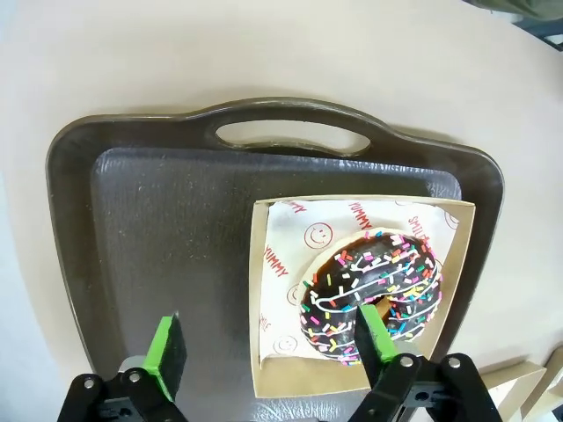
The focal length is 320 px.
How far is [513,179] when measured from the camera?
0.211 metres

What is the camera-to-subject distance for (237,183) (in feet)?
0.633

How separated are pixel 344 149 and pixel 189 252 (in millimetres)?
120

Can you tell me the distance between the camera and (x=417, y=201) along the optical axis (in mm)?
174

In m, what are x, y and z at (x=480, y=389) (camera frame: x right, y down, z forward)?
(0.060, 0.051, 0.070)

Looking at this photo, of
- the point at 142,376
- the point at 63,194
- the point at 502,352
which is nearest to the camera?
the point at 142,376

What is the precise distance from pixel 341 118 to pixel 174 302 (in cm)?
16.7

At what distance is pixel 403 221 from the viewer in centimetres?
17.7

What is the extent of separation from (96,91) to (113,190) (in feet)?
0.212

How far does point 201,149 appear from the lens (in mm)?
184

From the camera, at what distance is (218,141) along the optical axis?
178 millimetres

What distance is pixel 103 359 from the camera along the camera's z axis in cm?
21.9

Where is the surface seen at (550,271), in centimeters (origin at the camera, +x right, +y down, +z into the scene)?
(29.8, 5.8, 25.1)

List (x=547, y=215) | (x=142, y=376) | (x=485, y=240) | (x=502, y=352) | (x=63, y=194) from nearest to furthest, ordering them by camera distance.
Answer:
(x=142, y=376), (x=63, y=194), (x=485, y=240), (x=547, y=215), (x=502, y=352)

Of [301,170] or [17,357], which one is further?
[17,357]

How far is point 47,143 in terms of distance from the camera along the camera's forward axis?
17.3cm

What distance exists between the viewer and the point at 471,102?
18.8 cm

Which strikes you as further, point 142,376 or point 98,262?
point 98,262

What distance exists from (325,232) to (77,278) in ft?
0.547

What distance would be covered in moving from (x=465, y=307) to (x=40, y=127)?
33.1 centimetres

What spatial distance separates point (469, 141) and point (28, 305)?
382mm

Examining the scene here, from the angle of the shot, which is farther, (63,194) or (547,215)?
(547,215)

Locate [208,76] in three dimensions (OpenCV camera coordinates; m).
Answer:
(-0.039, -0.083, 0.172)
